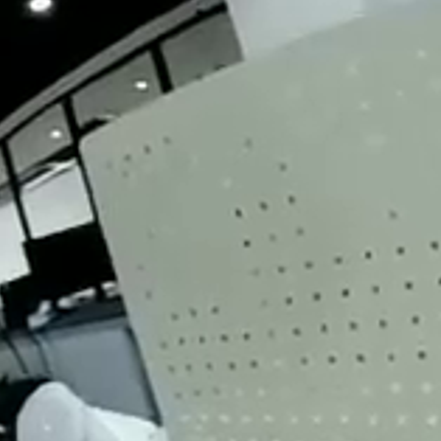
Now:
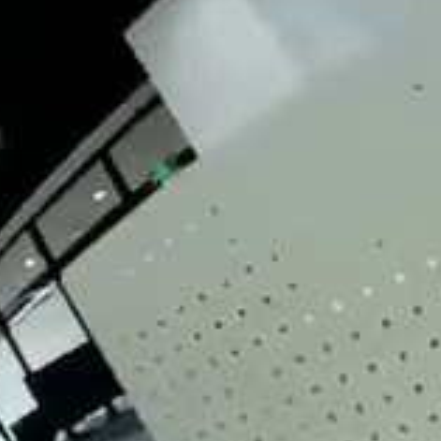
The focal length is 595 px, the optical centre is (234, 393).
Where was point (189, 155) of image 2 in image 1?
[236, 61]
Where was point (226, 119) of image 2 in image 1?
[281, 33]
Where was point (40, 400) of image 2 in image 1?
[34, 267]
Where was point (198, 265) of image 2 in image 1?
[210, 158]
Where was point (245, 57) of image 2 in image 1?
out of view
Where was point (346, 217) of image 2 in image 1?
[358, 147]
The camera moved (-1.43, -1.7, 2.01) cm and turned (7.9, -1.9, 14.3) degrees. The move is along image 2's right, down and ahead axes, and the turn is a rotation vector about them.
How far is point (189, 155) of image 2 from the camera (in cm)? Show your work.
In image 1: (236, 61)
Lens distortion: too large to triangulate
Depth by eye ≈ 360.8 cm
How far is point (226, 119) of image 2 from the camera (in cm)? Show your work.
In image 1: (281, 33)
Lens distortion: too large to triangulate
Depth by eye ≈ 266.0 cm
